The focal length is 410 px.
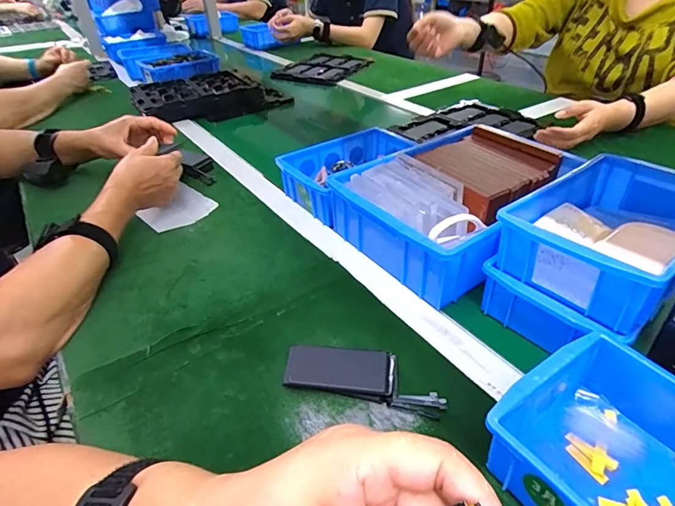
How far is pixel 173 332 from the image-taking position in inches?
16.49

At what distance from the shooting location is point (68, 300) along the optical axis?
1.371 feet

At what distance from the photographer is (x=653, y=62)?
865 millimetres

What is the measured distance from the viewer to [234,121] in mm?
975

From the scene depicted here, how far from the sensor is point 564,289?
34.8 centimetres

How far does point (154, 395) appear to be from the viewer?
1.200 ft

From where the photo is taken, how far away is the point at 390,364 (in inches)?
14.61

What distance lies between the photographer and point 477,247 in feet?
1.347

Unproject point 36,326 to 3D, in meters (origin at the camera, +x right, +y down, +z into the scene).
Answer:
(-0.281, 0.069, 0.386)

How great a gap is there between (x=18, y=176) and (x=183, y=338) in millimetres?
554

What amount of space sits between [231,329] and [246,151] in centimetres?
77.7

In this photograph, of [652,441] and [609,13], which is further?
[609,13]

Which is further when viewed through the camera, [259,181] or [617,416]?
[259,181]

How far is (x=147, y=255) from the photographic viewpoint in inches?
21.38

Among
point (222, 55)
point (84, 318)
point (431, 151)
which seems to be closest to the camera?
point (84, 318)

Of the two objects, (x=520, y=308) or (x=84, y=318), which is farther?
(x=84, y=318)

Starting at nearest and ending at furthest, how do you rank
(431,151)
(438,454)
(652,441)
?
(438,454) < (652,441) < (431,151)

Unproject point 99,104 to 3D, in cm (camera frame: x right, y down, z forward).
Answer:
(-64.5, -40.4, 112.2)

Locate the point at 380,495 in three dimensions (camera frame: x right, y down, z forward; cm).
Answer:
(1.7, 9.5, 16.3)

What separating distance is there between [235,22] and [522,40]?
132.4 cm

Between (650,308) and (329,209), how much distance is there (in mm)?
362

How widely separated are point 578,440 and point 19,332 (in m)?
0.479

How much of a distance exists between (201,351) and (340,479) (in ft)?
0.904
